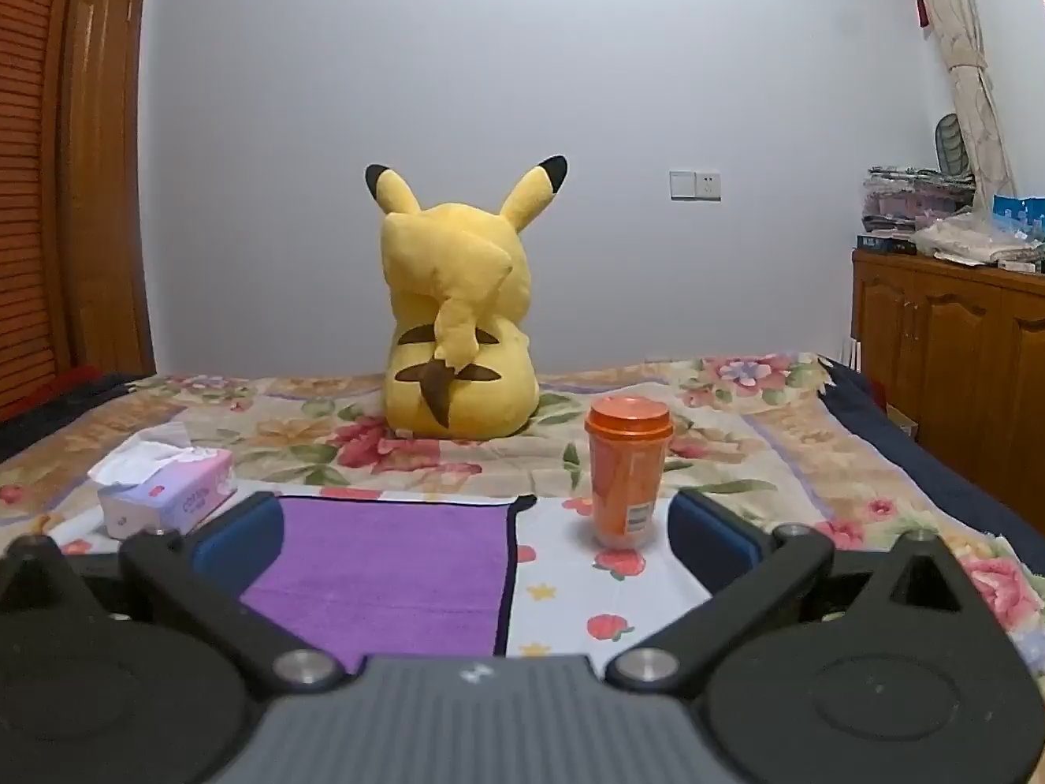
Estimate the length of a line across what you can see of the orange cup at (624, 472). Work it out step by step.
True span ≈ 6.7 cm
Edges: (590, 472), (663, 472)
Span in pixels = 663 - 590 = 73 px
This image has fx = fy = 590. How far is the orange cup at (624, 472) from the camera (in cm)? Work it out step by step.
Distance = focal length · true span / span in pixels = 590 · 6.7 / 73 = 54.2 cm
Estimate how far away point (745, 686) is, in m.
0.049
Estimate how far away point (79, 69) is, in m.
1.463
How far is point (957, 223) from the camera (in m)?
1.213
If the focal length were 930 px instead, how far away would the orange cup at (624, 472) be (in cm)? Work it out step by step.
Distance = focal length · true span / span in pixels = 930 · 6.7 / 73 = 85.4 cm
